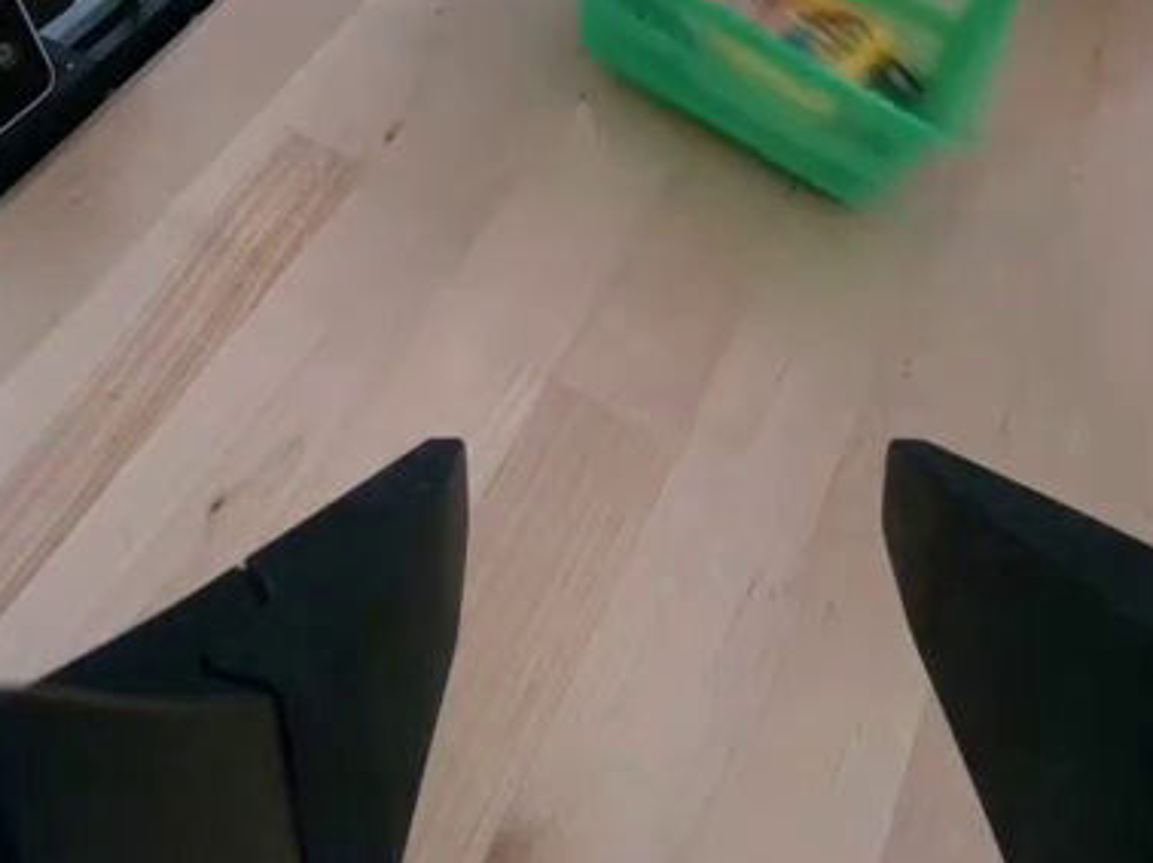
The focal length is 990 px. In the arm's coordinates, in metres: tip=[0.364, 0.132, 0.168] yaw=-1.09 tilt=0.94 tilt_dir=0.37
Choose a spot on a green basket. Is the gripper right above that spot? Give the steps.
Green basket: at (672, 41)
Where the gripper would land: (537, 751)
Offset right in the picture ≈ 0.038 m
Offset up in the picture ≈ 0.233 m
Picture right, in the arm's axes = (cos(yaw), sin(yaw)) = (cos(-1.09), sin(-1.09)) = (0.462, -0.887)
Picture up, in the arm's axes = (-sin(yaw), cos(yaw)) = (0.887, 0.462)
Move = offset right · picture right + offset up · picture up = 0.038 · (0.462, -0.887) + 0.233 · (0.887, 0.462) = (0.224, 0.074) m
Goal = tip + move = (0.364, 0.132) + (0.224, 0.074) = (0.588, 0.206) m
Length of the move = √(0.224² + 0.074²) = 0.236 m
Lined up (within 0.02 m)? 0.236 ≥ 0.02, so no
